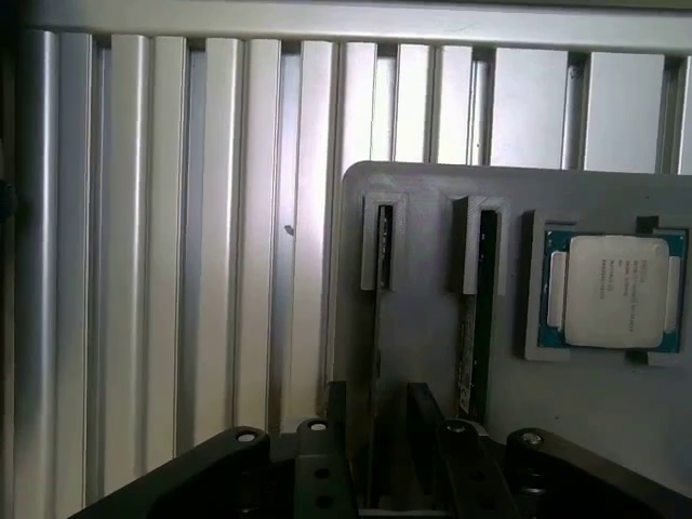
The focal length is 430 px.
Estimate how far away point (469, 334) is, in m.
0.162
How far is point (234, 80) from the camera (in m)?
0.179
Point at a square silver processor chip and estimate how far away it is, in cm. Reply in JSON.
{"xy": [616, 273], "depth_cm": 15.7}
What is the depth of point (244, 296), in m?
0.183
